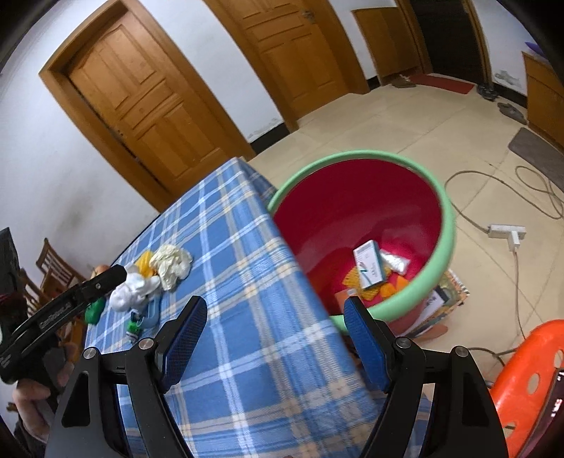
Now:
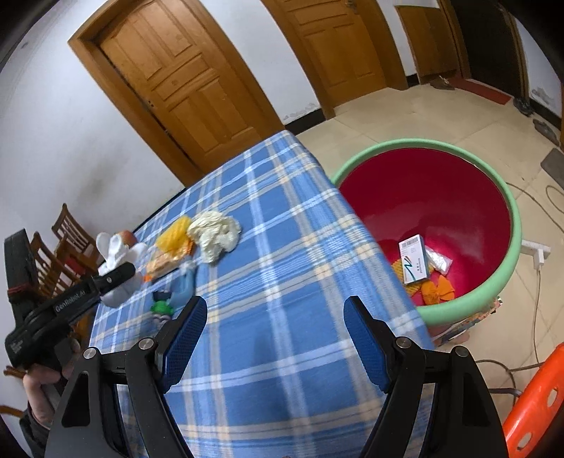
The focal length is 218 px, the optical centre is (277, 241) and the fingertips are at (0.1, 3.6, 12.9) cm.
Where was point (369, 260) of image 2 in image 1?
[287, 278]
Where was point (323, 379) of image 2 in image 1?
[252, 380]
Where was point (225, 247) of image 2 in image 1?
[179, 276]
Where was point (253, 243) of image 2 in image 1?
[201, 270]
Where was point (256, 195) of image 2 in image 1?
[205, 225]
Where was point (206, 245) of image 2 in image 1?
[163, 275]
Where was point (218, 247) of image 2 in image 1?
[174, 276]
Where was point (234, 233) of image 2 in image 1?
[186, 262]
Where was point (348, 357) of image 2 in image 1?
[269, 362]
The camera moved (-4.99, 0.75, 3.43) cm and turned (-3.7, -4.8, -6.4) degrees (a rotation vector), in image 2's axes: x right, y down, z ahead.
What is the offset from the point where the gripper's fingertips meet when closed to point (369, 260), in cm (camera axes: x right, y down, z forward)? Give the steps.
Match in image 1: (287, 278)
Lens distortion: too large to triangulate
Depth by eye ≈ 15.9 cm
Right of the camera ≈ 7.2 cm
Down from the camera ≈ 1.5 cm
Offset = (right, down, depth) - fingertips = (7.2, 1.5, 15.9) - (0.1, 3.6, 12.9) = (7.1, -2.1, 3.0) cm
Is that point where the fingertips would close? no
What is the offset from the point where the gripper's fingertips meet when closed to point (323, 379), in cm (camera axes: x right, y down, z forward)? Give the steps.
Match in image 1: (252, 380)
Lens distortion: too large to triangulate
Depth by eye ≈ 12.2 cm
Right of the camera ≈ 3.1 cm
Down from the camera ≈ 9.3 cm
Offset = (right, down, depth) - fingertips = (3.1, 9.3, 12.2) - (0.1, 3.6, 12.9) = (3.0, 5.7, -0.7) cm
Is that point where the fingertips would close? no
